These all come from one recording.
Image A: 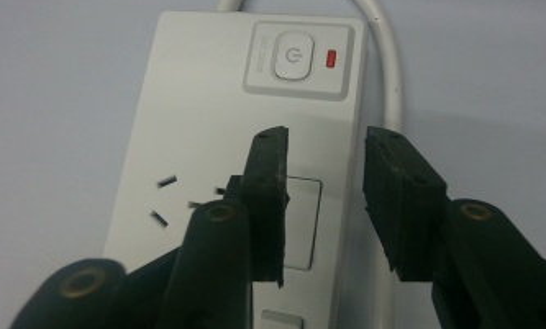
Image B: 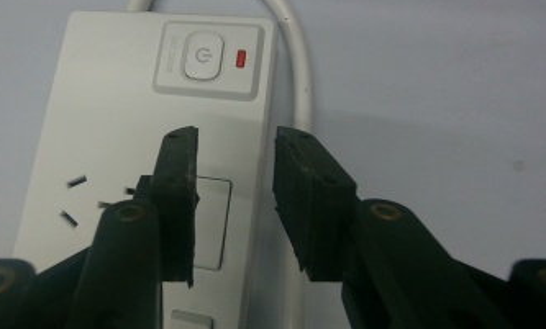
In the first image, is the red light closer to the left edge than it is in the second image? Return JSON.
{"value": "no"}
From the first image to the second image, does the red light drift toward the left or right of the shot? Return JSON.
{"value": "left"}
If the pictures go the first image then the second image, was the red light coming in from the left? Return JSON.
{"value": "no"}
